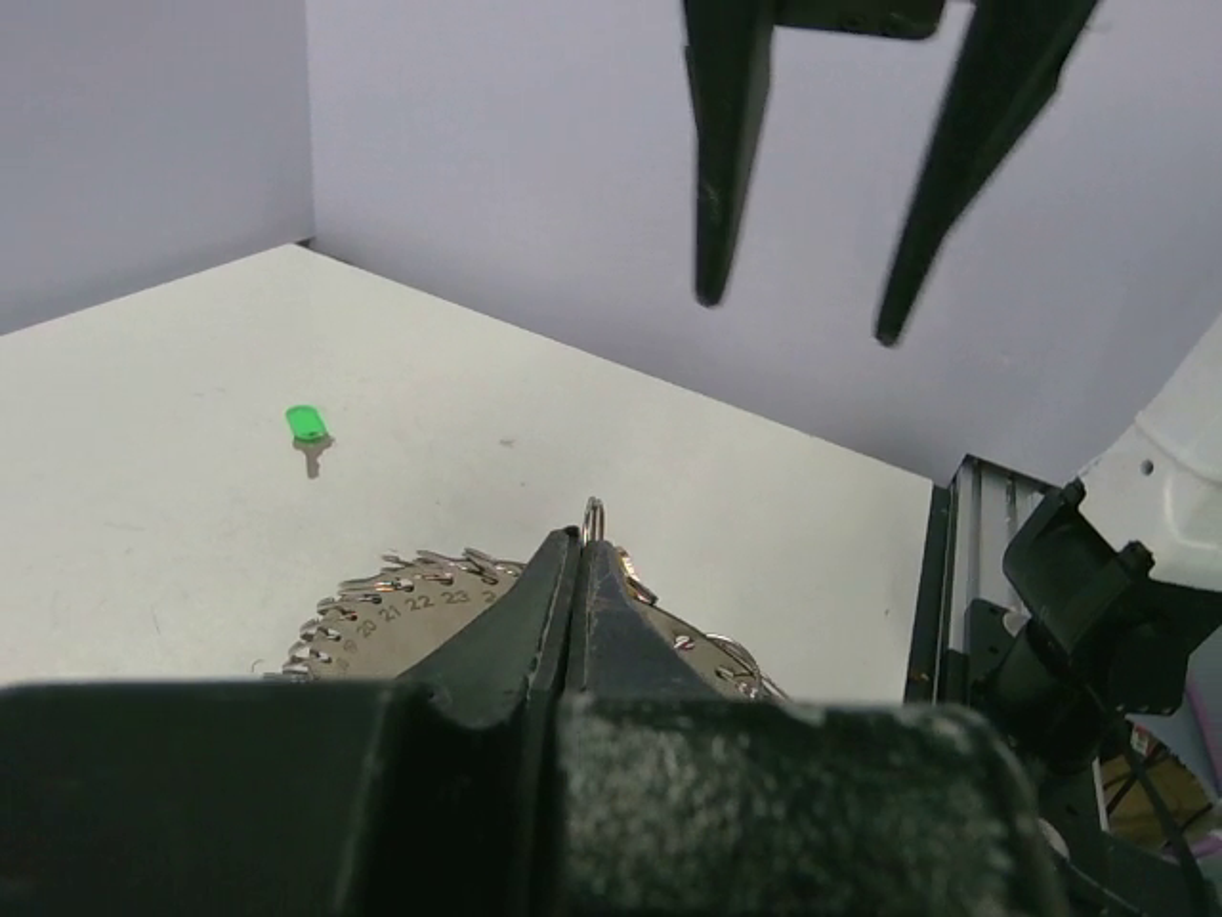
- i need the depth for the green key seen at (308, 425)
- About 54.4 cm
